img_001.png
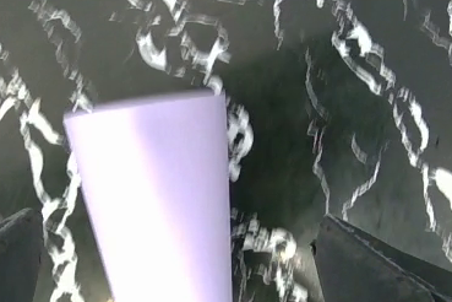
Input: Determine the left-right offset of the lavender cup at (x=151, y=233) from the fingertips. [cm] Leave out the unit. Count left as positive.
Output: +1.2
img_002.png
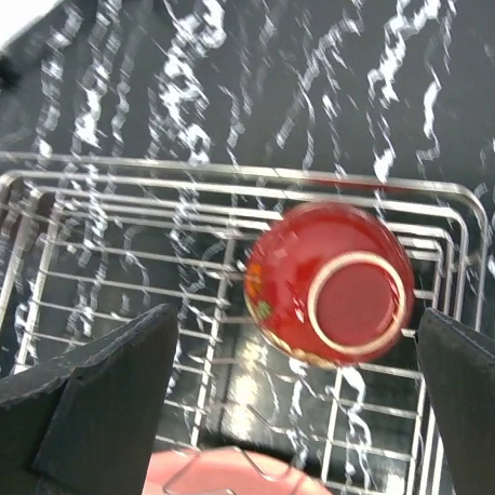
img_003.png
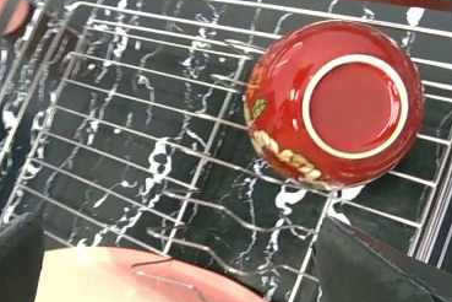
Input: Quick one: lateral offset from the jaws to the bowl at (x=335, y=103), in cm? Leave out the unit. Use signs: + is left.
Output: -9.1
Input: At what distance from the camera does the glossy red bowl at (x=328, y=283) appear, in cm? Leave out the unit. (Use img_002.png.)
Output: 24.0
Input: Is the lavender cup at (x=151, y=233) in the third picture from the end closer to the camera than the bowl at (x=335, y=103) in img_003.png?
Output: yes
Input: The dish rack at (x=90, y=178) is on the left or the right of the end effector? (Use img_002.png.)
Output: left
